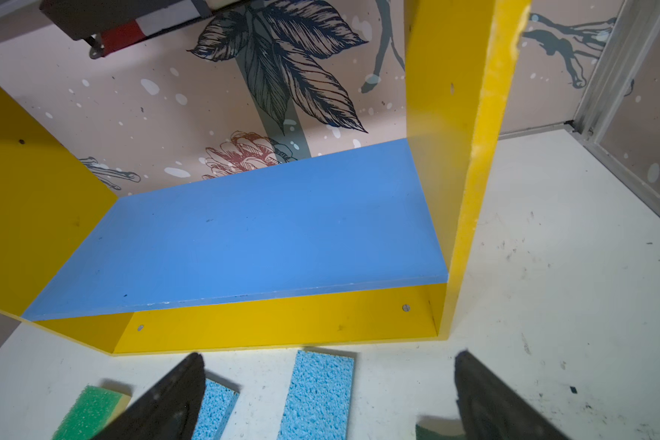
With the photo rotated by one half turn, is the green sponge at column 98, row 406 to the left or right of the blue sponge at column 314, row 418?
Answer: right
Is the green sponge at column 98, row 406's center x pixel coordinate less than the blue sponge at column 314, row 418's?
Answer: yes
